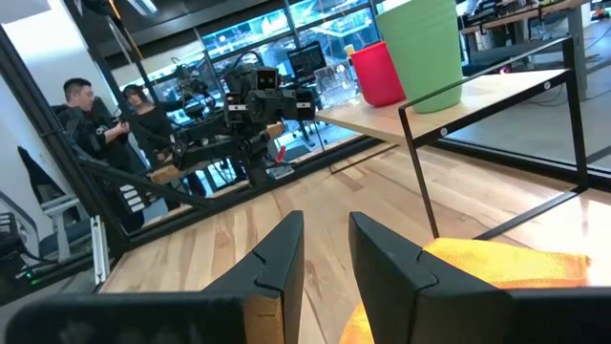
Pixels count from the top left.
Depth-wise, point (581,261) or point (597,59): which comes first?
point (581,261)
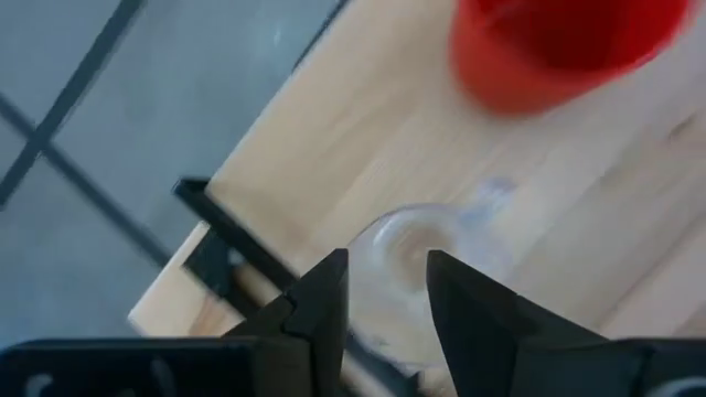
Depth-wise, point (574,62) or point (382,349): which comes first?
point (574,62)
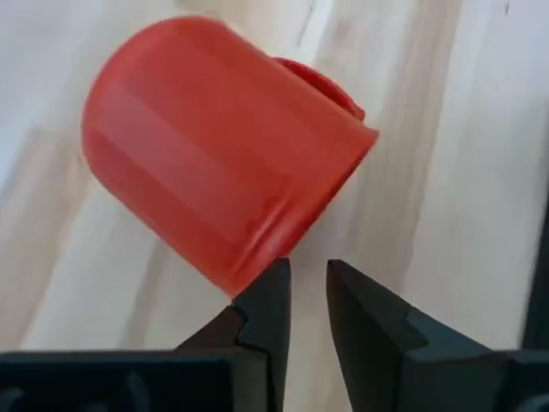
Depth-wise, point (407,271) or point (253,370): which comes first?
point (253,370)
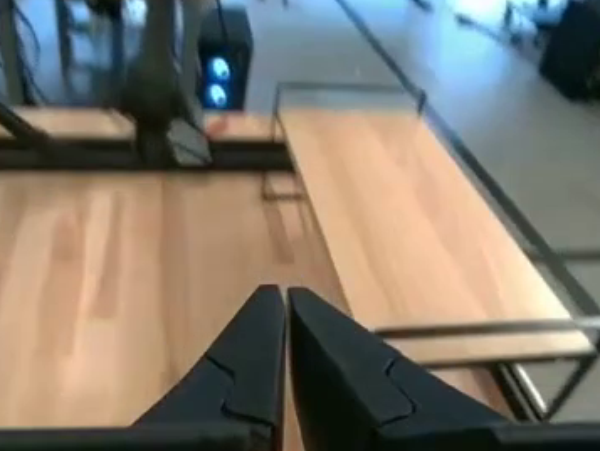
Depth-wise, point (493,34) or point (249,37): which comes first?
point (249,37)
